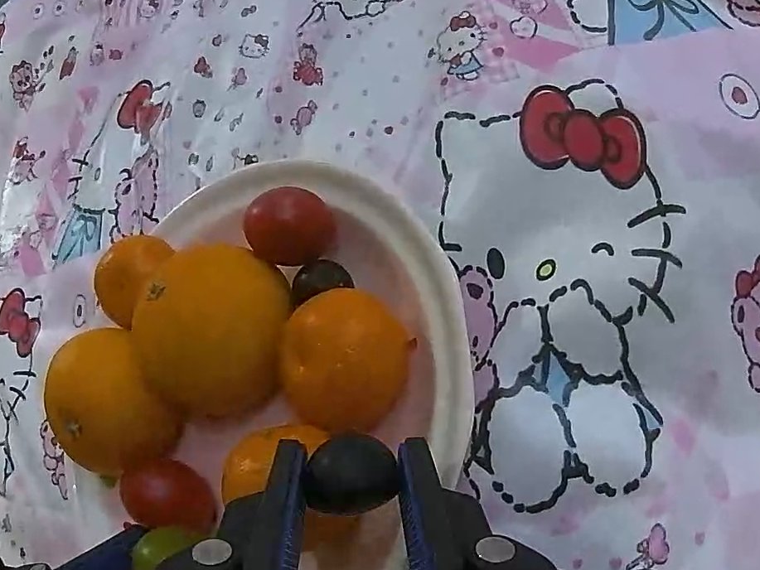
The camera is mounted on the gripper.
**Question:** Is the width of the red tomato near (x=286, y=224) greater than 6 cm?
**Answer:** No.

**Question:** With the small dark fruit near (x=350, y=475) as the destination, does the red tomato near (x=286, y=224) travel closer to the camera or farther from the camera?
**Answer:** Closer.

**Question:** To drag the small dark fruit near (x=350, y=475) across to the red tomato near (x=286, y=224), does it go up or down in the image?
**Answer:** Up.

